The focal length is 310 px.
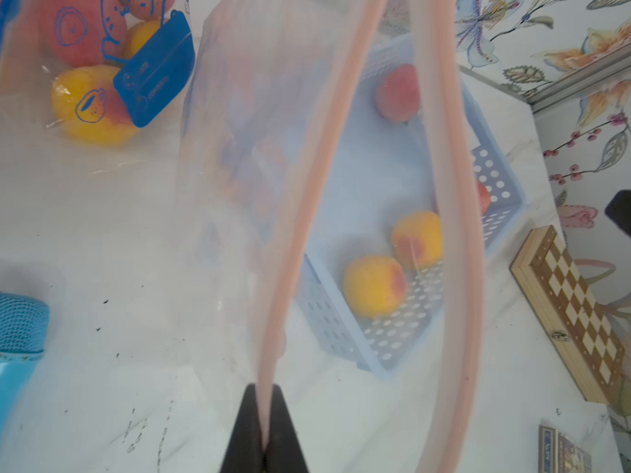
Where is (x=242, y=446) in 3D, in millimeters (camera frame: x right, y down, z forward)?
(-17, 44, 70)

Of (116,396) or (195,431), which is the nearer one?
(116,396)

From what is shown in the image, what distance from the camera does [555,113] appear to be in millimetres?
783

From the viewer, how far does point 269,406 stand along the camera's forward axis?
0.083m

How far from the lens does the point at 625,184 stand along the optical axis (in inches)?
27.07

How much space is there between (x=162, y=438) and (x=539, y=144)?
821 mm

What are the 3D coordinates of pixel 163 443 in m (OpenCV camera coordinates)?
(-0.119, 0.151, 0.232)

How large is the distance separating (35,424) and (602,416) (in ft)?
2.585

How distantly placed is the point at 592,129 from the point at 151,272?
87.0 cm

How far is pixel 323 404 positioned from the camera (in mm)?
319

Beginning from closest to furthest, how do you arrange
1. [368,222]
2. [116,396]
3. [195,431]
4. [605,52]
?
[116,396] < [195,431] < [368,222] < [605,52]

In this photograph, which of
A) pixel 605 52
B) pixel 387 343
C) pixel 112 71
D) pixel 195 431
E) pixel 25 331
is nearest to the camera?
pixel 25 331

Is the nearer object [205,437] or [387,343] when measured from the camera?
[205,437]

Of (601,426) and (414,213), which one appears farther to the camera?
(601,426)

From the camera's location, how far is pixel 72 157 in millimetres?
232

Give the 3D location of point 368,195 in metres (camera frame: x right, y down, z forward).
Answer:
(0.062, -0.049, 0.411)

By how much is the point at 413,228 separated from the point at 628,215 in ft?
0.737

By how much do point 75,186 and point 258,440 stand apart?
0.838 ft

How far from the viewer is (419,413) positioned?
15.25 inches

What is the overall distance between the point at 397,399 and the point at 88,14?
0.432 m

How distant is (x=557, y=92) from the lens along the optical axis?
768 millimetres

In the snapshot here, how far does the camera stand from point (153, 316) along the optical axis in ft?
0.804

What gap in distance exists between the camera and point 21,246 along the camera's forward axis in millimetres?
201
